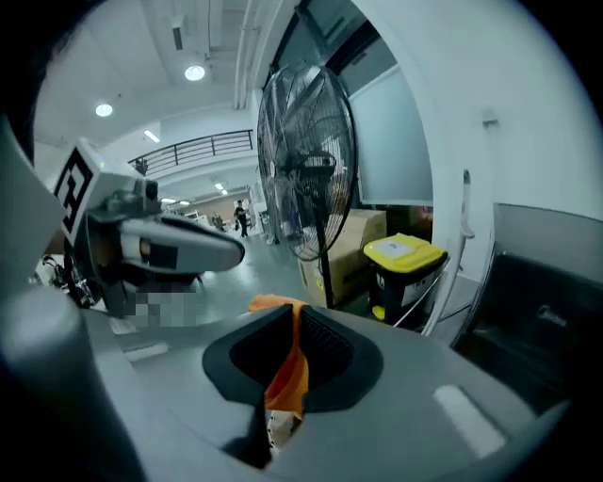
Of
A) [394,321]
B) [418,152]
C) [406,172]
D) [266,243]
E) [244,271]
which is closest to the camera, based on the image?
[394,321]

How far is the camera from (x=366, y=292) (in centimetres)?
115.3

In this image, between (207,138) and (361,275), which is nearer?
(361,275)

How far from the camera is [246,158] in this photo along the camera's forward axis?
13.435 ft

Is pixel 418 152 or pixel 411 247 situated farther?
pixel 418 152

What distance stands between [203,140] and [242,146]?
1.269 meters

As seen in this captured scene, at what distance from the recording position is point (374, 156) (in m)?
1.209

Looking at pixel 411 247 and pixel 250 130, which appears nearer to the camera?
pixel 411 247

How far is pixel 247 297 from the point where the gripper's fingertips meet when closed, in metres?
1.704

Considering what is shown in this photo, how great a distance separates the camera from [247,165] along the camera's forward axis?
164.25 inches

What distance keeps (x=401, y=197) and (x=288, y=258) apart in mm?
1798

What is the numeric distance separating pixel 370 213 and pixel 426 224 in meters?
0.626

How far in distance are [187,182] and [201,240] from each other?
547.7 centimetres

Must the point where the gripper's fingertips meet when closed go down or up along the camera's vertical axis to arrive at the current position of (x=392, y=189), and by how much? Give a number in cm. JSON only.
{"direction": "up", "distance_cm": 50.2}

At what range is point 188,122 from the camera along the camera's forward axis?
3092 mm

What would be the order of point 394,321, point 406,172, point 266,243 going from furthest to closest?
point 266,243, point 406,172, point 394,321

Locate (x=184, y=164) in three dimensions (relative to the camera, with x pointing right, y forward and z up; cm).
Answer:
(-345.6, 332.0, 220.1)

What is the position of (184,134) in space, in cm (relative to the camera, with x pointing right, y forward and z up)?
(-360.4, 314.0, 324.2)

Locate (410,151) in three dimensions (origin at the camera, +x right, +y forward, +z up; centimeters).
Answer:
(90.0, 87.7, 70.0)

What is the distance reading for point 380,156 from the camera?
115.4 centimetres

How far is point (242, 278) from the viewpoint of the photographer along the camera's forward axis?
2028 millimetres

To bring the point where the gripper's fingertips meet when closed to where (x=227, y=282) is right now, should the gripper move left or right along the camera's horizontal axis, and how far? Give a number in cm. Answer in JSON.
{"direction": "left", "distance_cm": 107.8}

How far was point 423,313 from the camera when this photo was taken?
745mm

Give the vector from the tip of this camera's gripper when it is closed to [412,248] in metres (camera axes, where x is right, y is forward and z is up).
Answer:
(0.645, 0.575, -0.008)

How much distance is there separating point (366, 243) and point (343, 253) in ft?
0.704

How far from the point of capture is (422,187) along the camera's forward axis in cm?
89.9

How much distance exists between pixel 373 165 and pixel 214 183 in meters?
5.704
